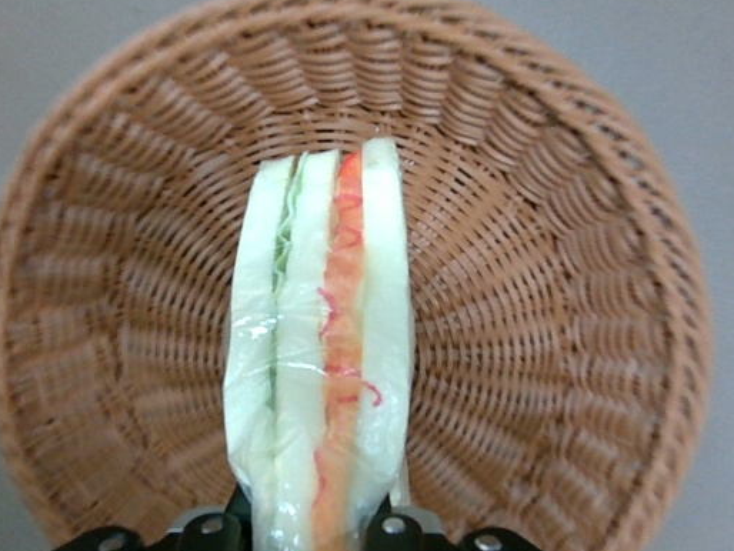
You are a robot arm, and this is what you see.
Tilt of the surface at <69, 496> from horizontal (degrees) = 57 deg
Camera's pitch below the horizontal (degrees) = 82 deg
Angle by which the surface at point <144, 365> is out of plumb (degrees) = 86 deg
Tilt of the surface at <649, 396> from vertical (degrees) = 24 deg
